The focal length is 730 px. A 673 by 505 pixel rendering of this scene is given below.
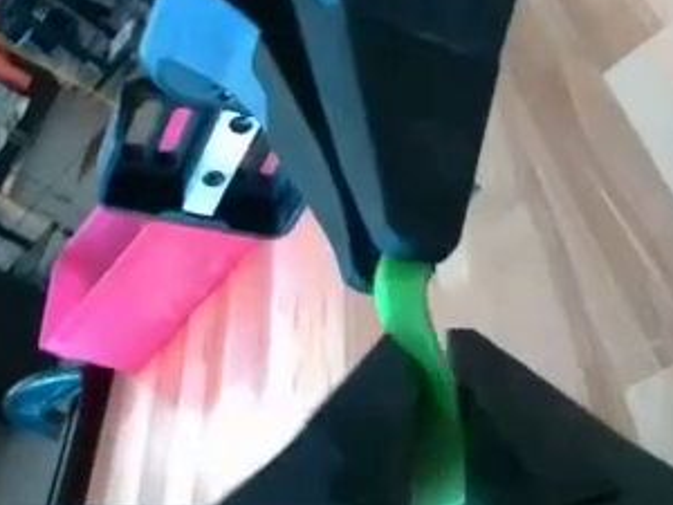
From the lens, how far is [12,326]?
3467mm

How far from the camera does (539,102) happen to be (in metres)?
0.336

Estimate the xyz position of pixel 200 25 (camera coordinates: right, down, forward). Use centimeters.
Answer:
(-2.5, -4.3, 13.7)

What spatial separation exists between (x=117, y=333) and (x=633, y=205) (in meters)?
0.354

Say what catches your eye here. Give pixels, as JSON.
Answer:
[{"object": "green band", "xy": [429, 436]}]

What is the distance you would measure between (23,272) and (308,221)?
13.187ft

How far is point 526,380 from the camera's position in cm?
8.5

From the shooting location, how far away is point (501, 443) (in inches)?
2.96

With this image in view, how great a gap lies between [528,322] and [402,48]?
18.8cm

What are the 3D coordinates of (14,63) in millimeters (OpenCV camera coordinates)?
(-2144, -1260, 4916)

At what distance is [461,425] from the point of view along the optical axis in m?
0.092

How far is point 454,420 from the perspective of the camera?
0.302 feet

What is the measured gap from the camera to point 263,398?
15.17 inches

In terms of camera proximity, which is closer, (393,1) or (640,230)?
(393,1)

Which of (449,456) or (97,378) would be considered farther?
(97,378)

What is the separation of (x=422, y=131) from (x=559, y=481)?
0.178 ft

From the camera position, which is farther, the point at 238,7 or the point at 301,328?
the point at 301,328

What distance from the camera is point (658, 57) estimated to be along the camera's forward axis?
11.46 inches
